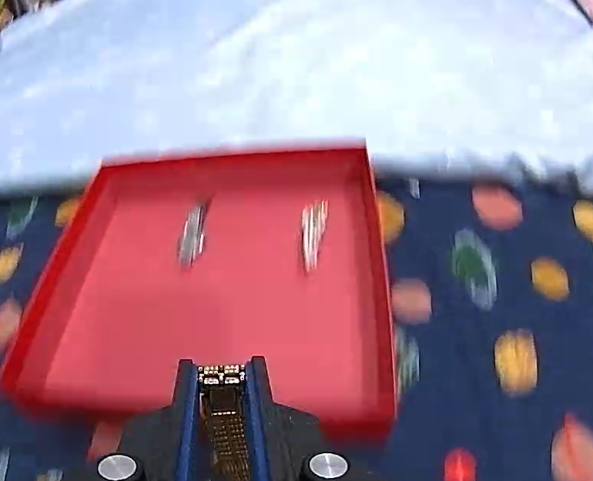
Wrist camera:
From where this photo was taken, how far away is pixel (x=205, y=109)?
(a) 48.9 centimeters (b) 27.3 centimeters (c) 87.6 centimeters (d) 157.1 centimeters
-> a
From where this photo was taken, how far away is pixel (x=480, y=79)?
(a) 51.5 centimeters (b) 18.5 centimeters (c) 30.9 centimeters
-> a
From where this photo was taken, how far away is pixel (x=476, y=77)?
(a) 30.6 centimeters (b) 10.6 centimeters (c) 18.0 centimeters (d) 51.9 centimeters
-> d
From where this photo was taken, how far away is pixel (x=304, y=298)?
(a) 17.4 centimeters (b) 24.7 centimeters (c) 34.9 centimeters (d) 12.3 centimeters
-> c
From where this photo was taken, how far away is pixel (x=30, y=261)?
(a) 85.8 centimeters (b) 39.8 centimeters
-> b
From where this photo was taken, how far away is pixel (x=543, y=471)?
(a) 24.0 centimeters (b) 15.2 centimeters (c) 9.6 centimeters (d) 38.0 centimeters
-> a
